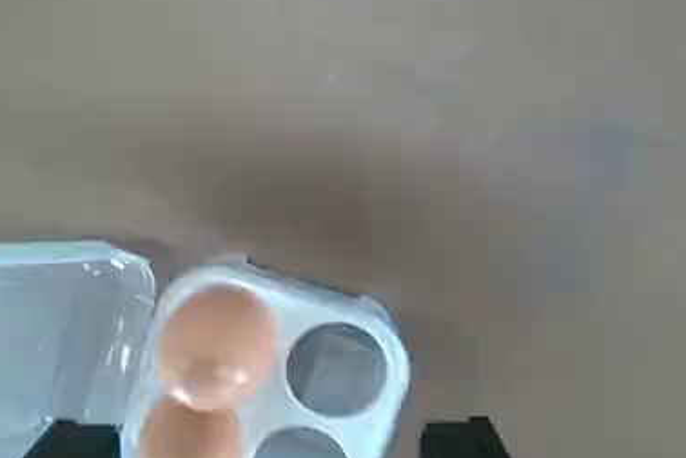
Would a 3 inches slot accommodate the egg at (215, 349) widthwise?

Yes

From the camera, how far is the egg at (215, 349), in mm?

255 millimeters

